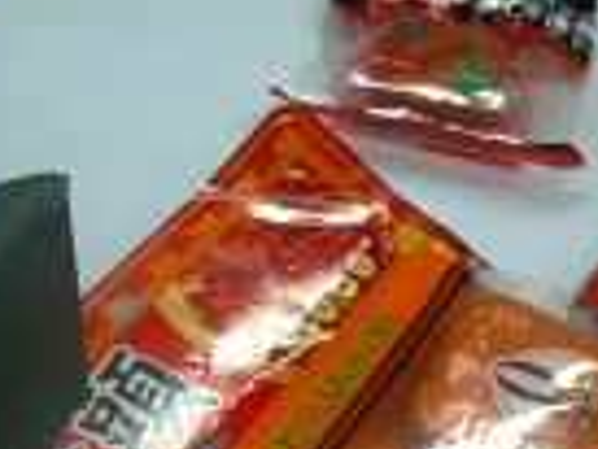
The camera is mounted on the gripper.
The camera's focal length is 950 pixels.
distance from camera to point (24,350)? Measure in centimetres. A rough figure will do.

9 centimetres

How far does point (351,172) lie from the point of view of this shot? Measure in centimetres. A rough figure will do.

31 centimetres

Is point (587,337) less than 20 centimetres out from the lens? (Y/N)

N

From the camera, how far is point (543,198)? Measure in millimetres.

342 millimetres

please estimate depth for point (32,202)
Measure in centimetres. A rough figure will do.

9 centimetres

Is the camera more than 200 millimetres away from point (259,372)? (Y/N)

Y

